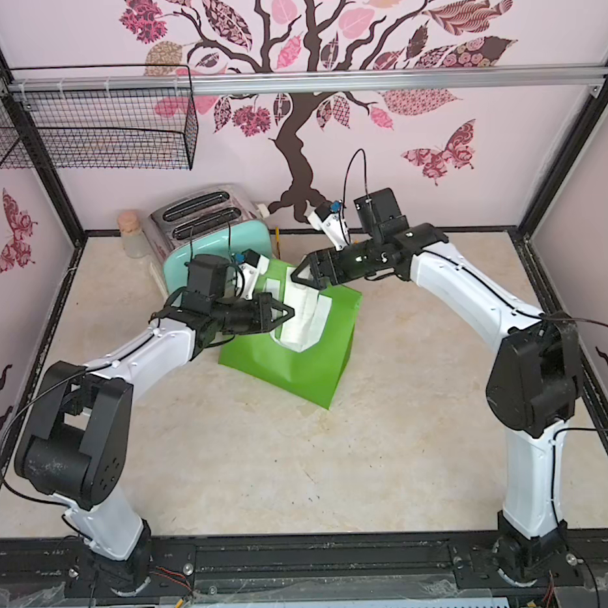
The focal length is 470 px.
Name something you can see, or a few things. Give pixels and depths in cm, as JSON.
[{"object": "black wire basket", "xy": [23, 130], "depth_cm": 97.8}, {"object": "small glass jar cork lid", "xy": [131, 221], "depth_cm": 110.5}, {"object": "mint green chrome toaster", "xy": [223, 219], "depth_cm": 100.4}]
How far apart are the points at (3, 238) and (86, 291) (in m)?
0.214
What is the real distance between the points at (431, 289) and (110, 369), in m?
0.424
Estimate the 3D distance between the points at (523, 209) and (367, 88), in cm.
57.2
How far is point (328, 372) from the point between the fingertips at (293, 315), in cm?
12.2
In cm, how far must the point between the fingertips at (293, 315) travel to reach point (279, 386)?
14.2
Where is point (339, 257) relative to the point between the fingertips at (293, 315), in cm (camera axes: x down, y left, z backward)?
-10.5, -7.7, 6.9
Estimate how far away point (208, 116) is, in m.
1.028
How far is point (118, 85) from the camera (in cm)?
90.9
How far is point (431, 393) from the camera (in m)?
0.945
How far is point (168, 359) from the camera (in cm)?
61.8
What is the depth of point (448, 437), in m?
0.890
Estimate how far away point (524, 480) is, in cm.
61.1
